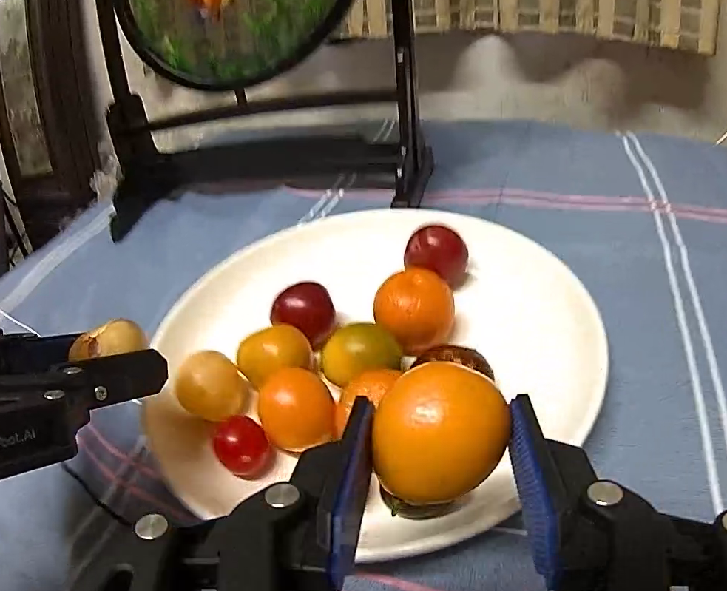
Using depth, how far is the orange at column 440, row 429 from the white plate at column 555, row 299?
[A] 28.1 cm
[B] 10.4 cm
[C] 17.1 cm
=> C
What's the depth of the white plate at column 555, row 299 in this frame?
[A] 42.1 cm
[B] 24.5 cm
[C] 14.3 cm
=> B
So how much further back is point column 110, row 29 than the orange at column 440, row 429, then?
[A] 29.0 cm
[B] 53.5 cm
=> A
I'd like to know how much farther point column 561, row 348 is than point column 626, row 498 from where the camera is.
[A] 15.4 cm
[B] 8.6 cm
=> A
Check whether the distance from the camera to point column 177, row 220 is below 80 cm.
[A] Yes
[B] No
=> A
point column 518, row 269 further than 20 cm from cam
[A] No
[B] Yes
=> B
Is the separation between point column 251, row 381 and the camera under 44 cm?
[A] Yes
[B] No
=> A
